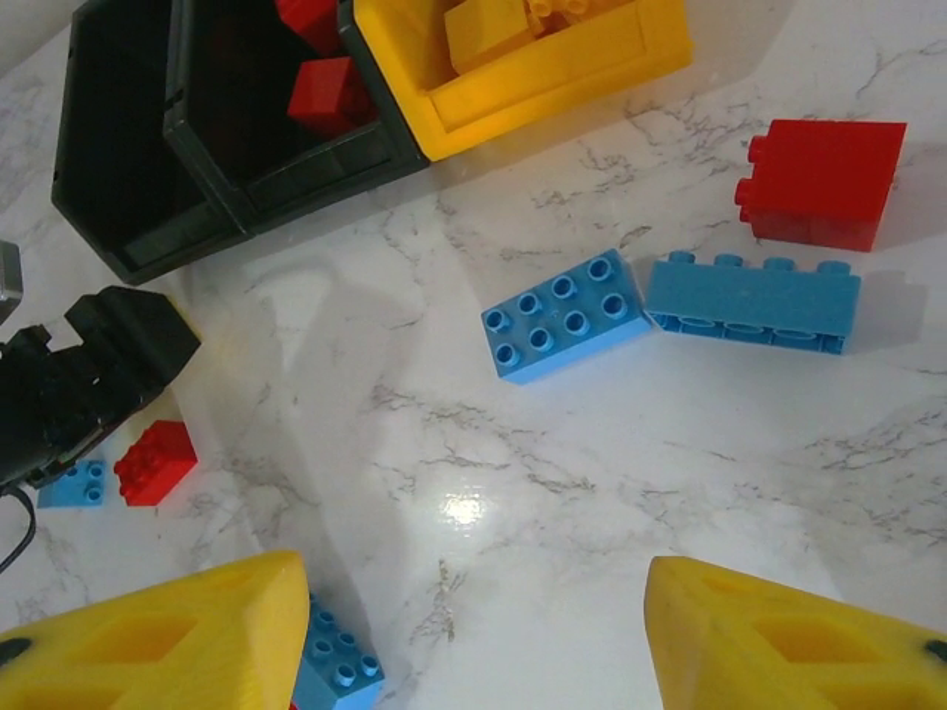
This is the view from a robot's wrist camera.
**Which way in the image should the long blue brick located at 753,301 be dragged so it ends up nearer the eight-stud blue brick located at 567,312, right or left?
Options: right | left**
left

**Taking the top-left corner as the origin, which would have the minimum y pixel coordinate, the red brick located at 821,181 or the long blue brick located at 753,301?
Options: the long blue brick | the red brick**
the red brick

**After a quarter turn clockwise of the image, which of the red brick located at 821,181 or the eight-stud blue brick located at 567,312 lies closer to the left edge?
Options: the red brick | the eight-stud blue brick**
the eight-stud blue brick

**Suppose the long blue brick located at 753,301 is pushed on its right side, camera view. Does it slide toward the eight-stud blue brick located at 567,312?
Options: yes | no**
yes

